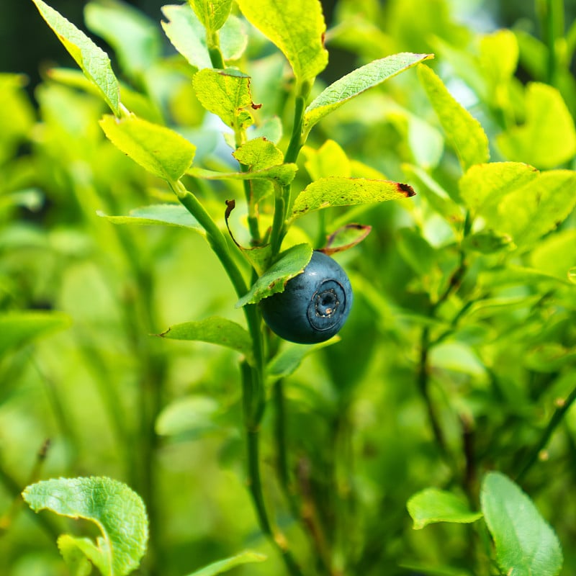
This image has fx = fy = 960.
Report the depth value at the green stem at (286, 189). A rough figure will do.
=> 3 inches
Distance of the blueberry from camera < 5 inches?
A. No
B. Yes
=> B
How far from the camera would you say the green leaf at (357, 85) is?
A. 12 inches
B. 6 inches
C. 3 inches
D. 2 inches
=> C
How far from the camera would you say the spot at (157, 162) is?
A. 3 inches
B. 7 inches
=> A
